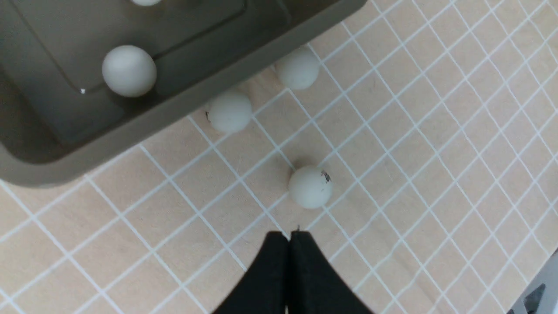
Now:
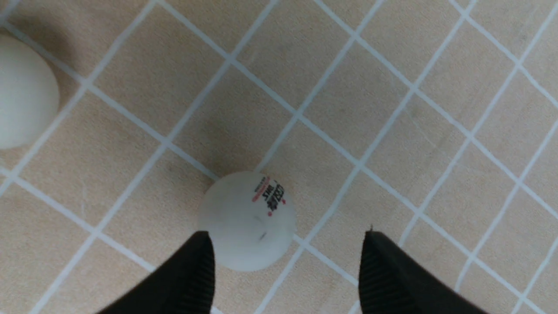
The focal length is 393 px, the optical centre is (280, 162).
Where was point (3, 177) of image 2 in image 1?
[210, 145]
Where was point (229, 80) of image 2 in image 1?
[309, 128]
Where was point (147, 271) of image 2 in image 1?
[257, 203]
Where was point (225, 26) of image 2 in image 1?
[312, 105]
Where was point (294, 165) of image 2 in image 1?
[329, 172]
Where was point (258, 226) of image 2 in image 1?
[320, 186]
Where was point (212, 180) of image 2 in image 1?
[293, 170]
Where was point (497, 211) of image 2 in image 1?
[417, 220]
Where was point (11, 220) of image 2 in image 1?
[208, 165]
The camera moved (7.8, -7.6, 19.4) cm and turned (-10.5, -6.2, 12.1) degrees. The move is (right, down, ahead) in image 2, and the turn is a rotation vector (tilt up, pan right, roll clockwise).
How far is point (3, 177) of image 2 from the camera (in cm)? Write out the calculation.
In image 1: (210, 145)
Lens distortion: small
With the camera's turn undone = (210, 145) rotated by (10.5, 6.2, -12.1) degrees = (242, 84)
Shift in x = 242 - 3 = 239 px
Pixels from centre = 242 - 280 = -38 px
Depth = (focal length · move right - pixels from centre · move ahead) / shift = (393 · 7.8 - (-38) · 19.4) / 239 = (3065.4 - (-737.2)) / 239 = 3802.6 / 239 = 15.9 cm
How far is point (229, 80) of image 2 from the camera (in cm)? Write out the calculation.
In image 1: (309, 128)
Lens distortion: small
With the camera's turn undone = (309, 128) rotated by (10.5, 6.2, -12.1) degrees = (338, 43)
Shift in x = 338 - 229 = 109 px
Pixels from centre = 338 - 280 = 58 px
Depth = (focal length · move right - pixels from centre · move ahead) / shift = (393 · 7.8 - 58 · 19.4) / 109 = (3065.4 - 1125.2) / 109 = 1940.2 / 109 = 17.8 cm
